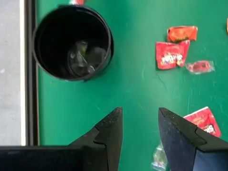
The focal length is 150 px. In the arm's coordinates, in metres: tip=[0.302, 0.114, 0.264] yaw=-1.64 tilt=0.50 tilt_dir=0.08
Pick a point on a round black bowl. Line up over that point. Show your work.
Round black bowl: at (73, 42)
Where the gripper would land: (140, 110)
Offset right in the picture ≈ -0.165 m
Offset up in the picture ≈ 0.165 m
Picture right, in the arm's axes = (cos(yaw), sin(yaw)) = (cos(-1.64), sin(-1.64)) = (-0.069, -0.998)
Picture up, in the arm's axes = (-sin(yaw), cos(yaw)) = (0.998, -0.069)
Move = offset right · picture right + offset up · picture up = -0.165 · (-0.069, -0.998) + 0.165 · (0.998, -0.069) = (0.176, 0.153) m
Goal = tip + move = (0.302, 0.114) + (0.176, 0.153) = (0.478, 0.267) m
Distance to move = √(0.176² + 0.153²) = 0.233 m
Lined up before the move (within 0.02 m)? 0.233 ≥ 0.02, so no
